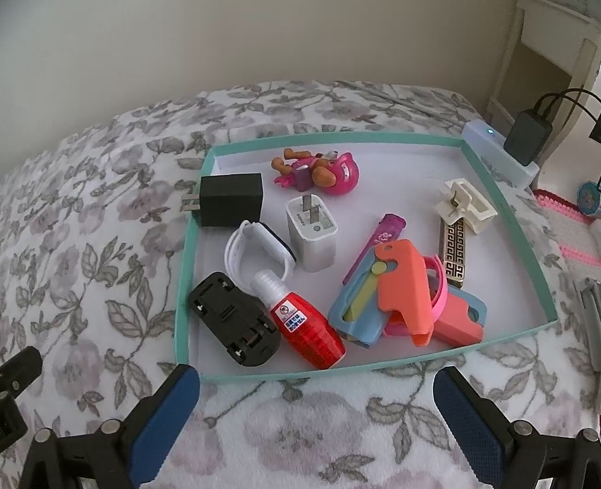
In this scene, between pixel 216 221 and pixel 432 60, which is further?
pixel 432 60

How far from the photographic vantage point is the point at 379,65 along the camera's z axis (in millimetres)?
445

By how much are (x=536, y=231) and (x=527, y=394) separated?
0.185 meters

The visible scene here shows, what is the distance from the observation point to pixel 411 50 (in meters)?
0.412

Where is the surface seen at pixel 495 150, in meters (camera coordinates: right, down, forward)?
(0.246, -0.132, 0.288)

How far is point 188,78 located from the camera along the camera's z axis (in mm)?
452

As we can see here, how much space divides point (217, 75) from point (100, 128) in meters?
0.265

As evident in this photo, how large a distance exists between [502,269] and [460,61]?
45.6 cm

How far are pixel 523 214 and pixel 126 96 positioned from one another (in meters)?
0.715

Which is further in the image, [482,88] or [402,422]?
[482,88]

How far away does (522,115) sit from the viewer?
230 millimetres

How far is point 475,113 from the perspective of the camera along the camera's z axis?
15.32 inches

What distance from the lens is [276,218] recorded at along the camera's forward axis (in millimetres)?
253

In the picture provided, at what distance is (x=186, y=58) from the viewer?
425 mm

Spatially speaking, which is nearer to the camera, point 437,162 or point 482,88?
point 437,162

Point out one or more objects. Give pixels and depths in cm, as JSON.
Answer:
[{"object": "black toy car", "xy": [235, 319], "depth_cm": 17.6}, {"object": "shallow teal-rimmed tray", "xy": [199, 246], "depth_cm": 23.1}, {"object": "red glue bottle", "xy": [304, 328], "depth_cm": 16.6}, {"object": "white hair clip", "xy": [465, 203], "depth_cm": 20.7}, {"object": "black charger", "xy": [228, 198], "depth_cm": 21.4}, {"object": "white charger", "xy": [311, 235], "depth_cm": 18.8}]

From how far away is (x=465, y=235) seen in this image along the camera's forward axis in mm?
235

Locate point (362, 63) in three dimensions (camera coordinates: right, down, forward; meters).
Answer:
(0.108, -0.346, 0.446)
